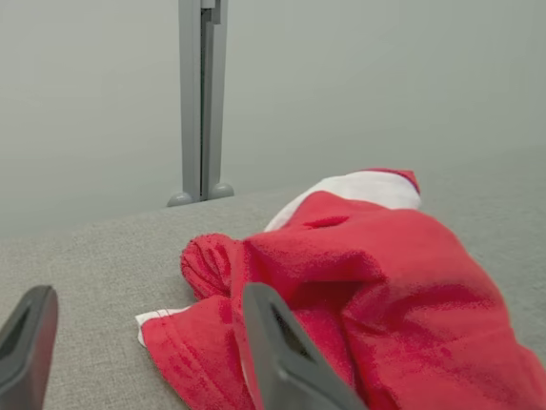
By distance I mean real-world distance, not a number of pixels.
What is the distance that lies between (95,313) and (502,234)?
310 millimetres

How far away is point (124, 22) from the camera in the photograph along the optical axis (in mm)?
576

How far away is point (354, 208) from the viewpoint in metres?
0.19

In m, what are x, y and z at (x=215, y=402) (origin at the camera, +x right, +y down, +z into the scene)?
(-0.023, 0.084, 0.190)

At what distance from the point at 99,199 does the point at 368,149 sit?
0.46 m

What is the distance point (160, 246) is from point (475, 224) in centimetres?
24.7

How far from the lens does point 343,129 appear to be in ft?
2.67

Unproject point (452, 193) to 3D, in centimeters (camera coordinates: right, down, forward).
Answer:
(15.7, -0.8, 46.7)

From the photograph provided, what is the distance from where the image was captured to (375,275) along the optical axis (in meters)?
0.13

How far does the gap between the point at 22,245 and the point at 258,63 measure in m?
0.47

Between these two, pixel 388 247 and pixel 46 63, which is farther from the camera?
pixel 46 63

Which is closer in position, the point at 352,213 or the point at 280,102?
the point at 352,213

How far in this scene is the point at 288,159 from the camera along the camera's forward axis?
0.79 meters

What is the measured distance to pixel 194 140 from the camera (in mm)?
695

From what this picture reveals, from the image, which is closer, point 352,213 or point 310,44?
point 352,213

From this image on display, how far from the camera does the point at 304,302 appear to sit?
150 mm

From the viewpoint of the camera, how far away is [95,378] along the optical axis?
0.695ft

